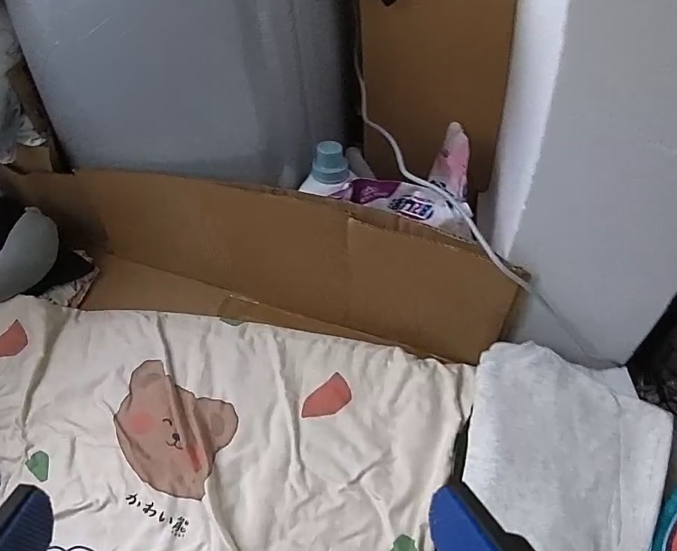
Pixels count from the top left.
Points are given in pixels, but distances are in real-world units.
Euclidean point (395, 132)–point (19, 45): 70.0 centimeters
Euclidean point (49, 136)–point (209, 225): 36.9 centimeters
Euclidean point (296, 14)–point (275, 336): 49.6 centimeters
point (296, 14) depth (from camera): 58.2 centimeters
